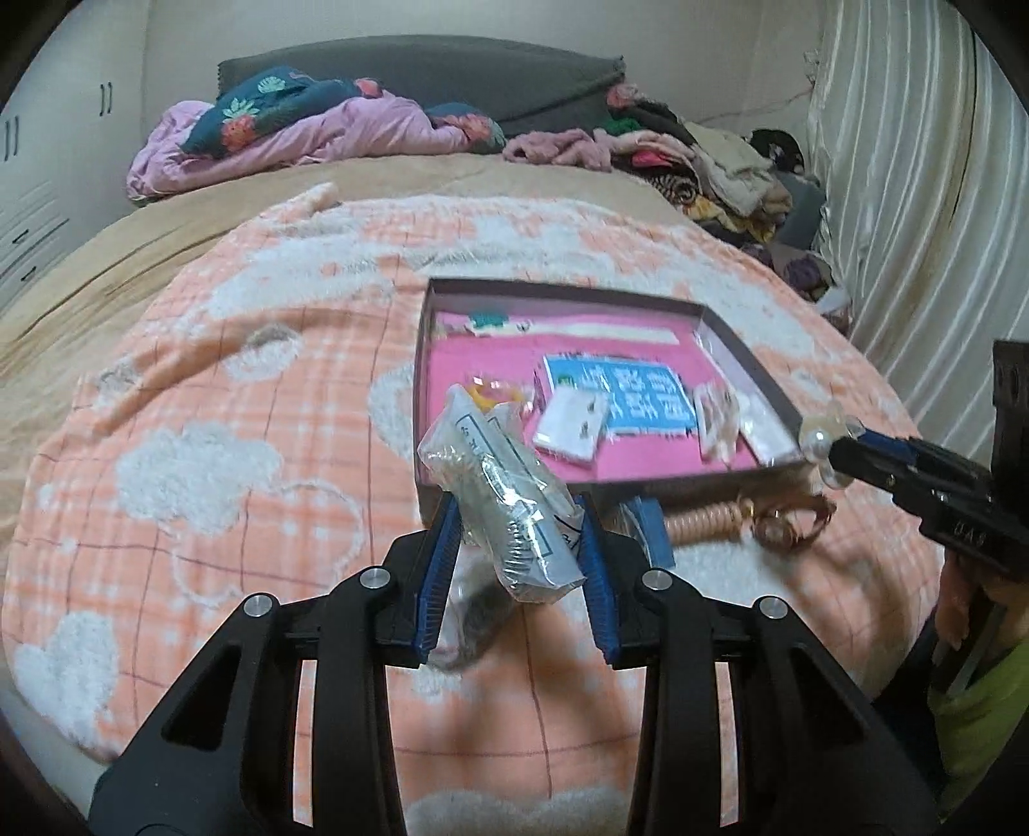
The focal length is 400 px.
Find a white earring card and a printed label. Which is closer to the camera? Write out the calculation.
White earring card: at (573, 428), depth ≈ 26.2 cm
Printed label: at (509, 508), depth ≈ 11.0 cm
Comparison: 11.0 < 26.2
Closer to the camera: printed label
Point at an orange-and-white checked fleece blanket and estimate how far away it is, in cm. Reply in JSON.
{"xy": [213, 412], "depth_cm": 23.9}
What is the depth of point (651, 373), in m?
0.337
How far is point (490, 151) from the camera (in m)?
1.292
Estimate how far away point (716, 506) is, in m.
0.227
